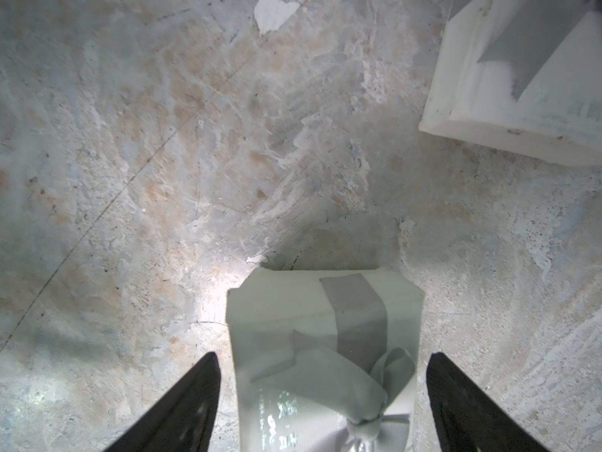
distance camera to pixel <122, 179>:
13.7 cm
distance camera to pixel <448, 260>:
13.5 cm
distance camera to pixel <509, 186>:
12.7 cm
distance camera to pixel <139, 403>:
16.0 cm
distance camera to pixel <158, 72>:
12.7 cm
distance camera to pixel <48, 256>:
14.6 cm
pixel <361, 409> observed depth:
8.6 cm
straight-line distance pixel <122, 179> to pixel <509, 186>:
20.2 cm
